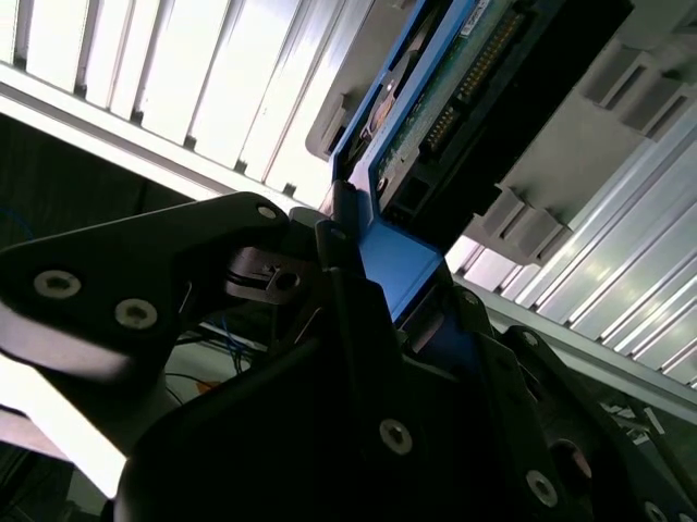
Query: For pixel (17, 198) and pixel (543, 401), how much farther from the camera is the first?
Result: 116.6 cm.
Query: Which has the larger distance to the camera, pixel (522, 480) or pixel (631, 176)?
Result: Pixel (631, 176).
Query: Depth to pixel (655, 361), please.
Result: 41.2 cm.
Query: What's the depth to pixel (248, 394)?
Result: 6.8 cm.
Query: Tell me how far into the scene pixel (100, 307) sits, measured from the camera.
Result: 6.8 cm.
